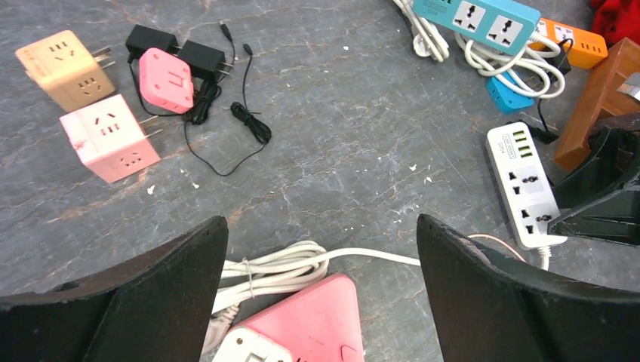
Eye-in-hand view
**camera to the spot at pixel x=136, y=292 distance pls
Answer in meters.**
about 0.077 metres

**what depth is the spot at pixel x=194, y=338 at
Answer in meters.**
about 0.110 metres

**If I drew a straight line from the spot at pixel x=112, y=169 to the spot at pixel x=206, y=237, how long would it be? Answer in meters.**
about 0.272 metres

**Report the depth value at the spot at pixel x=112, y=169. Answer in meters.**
about 0.330 metres

